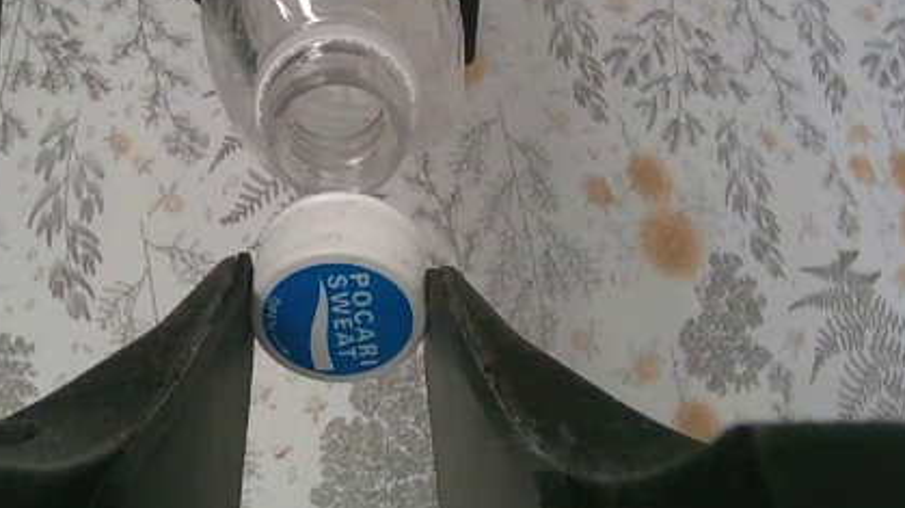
With a single light equally far from each, which of the bottle at column 329, row 3 or the cap at column 338, row 262 would shade a bigger patch of the surface behind it?

the bottle

Someone mistakenly called the bigger of these two the smaller one. Which did they call smaller, the bottle at column 329, row 3 or the cap at column 338, row 262?

the bottle

With y pointing up, when moving the mouse from the bottle at column 329, row 3 to the cap at column 338, row 262, is the vertical offset positive or negative?

negative

